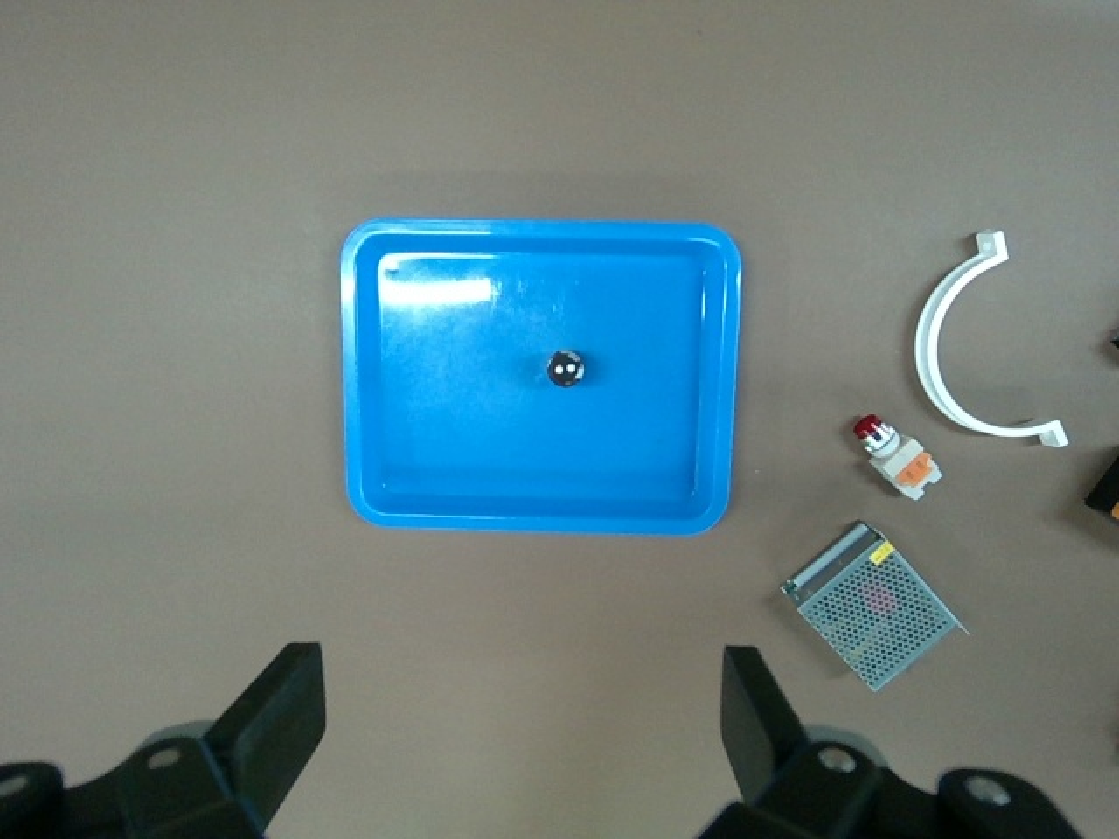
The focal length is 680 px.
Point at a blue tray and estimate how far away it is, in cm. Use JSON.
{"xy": [464, 436], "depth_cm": 61.3}
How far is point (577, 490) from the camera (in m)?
0.62
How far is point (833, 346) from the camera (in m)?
0.60
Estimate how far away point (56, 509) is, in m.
0.62
